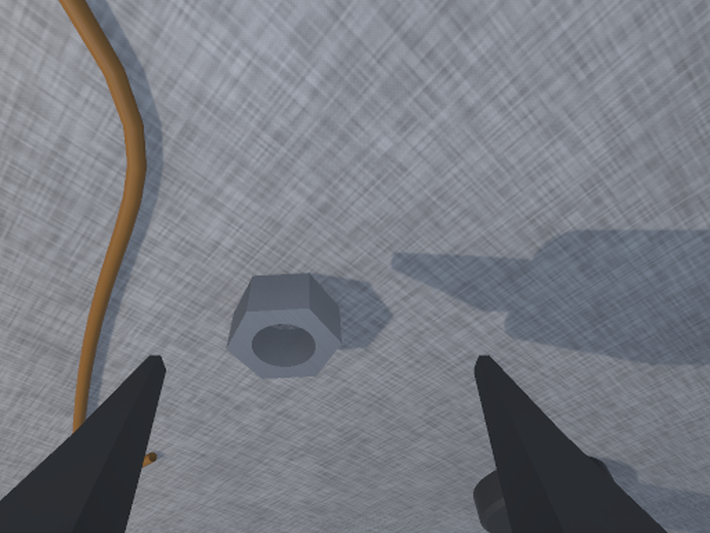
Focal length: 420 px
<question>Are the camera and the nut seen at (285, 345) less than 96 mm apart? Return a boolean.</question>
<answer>False</answer>
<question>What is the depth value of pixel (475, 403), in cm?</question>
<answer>22.8 cm.</answer>
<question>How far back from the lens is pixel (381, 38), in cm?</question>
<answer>11.7 cm.</answer>
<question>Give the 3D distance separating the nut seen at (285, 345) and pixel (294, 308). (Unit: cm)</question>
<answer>3.4 cm.</answer>
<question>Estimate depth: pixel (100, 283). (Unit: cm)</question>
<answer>15.3 cm.</answer>
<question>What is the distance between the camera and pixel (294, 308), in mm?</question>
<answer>149 mm.</answer>
